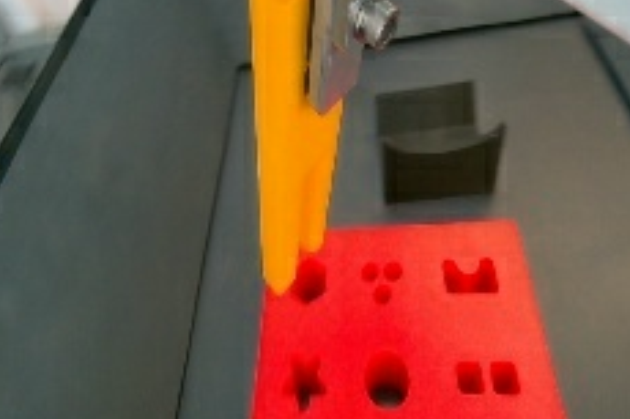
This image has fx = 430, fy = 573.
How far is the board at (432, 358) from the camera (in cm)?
33.7
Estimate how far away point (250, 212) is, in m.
0.53
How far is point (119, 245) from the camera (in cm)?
43.2
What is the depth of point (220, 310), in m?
0.46
